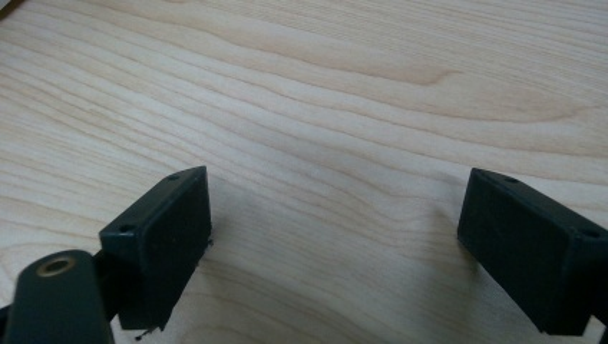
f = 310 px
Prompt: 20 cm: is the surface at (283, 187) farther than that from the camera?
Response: No

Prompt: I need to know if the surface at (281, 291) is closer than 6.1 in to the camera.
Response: Yes

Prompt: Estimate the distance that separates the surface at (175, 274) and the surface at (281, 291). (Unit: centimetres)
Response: It's about 3.5 cm.

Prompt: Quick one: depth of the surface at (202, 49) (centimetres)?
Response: Close to 14.1 cm.

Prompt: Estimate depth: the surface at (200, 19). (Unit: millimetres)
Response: Estimated at 150 mm.

